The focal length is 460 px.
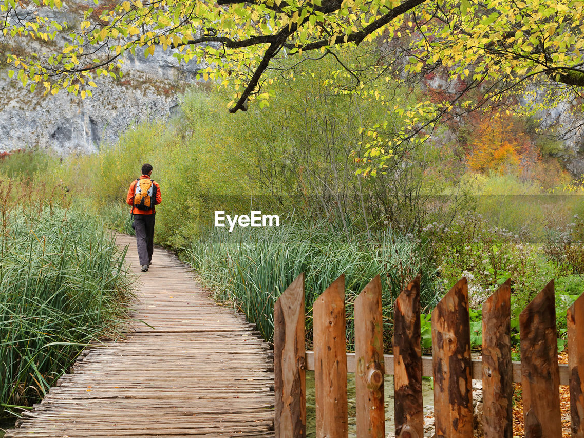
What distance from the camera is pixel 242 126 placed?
8.50m

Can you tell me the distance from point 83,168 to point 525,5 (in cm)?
1608

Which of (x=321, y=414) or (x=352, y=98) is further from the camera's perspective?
(x=352, y=98)

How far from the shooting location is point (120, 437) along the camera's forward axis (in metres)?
2.65

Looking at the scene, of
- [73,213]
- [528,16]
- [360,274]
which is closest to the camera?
[528,16]

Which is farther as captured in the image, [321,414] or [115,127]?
[115,127]

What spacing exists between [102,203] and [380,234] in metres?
10.8

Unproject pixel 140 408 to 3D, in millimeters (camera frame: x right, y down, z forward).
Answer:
(-992, 1242, 2995)

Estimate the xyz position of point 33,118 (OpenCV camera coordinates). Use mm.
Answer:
(-17315, -6718, 30727)

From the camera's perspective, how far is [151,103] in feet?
115

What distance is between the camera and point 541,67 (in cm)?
459

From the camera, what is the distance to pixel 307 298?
519 centimetres

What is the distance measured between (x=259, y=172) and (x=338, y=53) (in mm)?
2606

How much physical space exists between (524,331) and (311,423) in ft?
8.11

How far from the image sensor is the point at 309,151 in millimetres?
8098

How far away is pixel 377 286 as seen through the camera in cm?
190

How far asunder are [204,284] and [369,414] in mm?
5117

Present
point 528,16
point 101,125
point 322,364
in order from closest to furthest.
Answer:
point 322,364
point 528,16
point 101,125

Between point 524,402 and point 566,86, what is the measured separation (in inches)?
303

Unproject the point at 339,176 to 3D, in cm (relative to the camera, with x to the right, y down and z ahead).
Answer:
(84, -75, 810)

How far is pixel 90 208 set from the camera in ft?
37.0

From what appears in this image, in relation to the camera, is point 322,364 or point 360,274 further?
point 360,274

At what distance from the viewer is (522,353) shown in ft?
5.89
